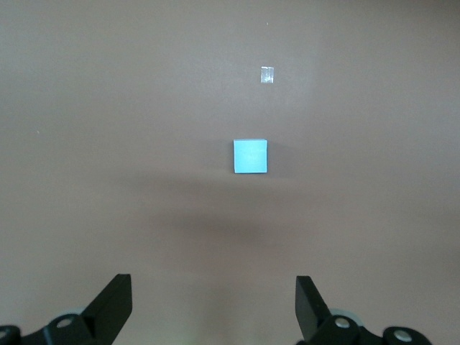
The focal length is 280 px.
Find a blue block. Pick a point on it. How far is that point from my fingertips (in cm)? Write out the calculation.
Where the fingertips would meet: at (214, 280), depth ~ 16.4 cm
Blue block: at (250, 155), depth ~ 52.2 cm
Forward = object depth - fingertip depth = 52.2 - 16.4 = 35.8 cm
Right of the fingertips ~ 4.4 cm
Down from the fingertips ~ -10.0 cm
Distance = sqrt(forward**2 + right**2 + down**2) = sqrt(35.8**2 + 4.4**2 + (-10.0)**2) = 37.4 cm
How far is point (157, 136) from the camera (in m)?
0.566
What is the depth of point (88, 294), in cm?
63.7
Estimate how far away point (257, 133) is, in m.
0.565
